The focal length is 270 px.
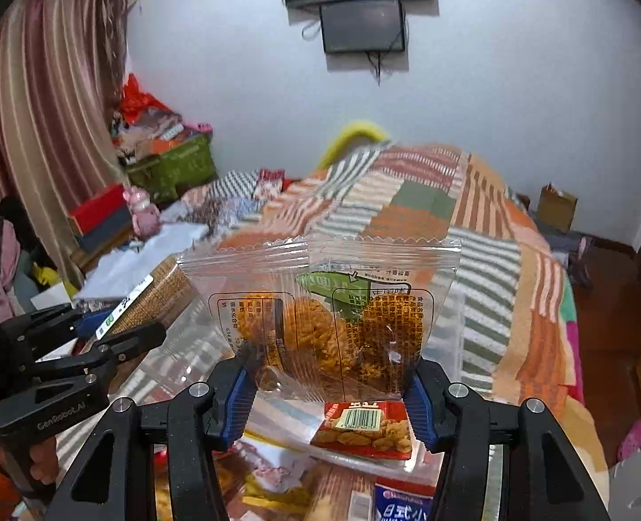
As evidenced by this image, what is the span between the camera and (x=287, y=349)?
0.085 m

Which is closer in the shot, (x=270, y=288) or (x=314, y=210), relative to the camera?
(x=270, y=288)

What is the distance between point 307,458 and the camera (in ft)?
0.477

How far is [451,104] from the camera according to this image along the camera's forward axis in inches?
43.82

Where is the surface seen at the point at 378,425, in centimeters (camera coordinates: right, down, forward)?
(4.4, 12.5, 17.9)

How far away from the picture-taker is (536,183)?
1.170 meters

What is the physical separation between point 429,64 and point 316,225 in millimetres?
1203

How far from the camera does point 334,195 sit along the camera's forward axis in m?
0.513

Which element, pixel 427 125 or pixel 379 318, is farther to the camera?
pixel 427 125

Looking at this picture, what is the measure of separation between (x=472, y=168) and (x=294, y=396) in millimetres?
645

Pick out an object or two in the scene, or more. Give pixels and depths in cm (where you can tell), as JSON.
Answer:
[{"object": "red snack pack", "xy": [365, 429], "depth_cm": 17.7}, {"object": "clear plastic box", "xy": [456, 331]}]

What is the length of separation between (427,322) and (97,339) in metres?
0.184

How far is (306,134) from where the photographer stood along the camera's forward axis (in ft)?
4.806

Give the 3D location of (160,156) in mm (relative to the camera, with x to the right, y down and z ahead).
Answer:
(-881, -576, 1257)

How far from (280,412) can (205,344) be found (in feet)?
0.436

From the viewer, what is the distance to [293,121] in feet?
4.708

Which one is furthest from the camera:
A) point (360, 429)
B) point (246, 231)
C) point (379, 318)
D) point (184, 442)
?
point (246, 231)

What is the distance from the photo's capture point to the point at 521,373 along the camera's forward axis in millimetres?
244
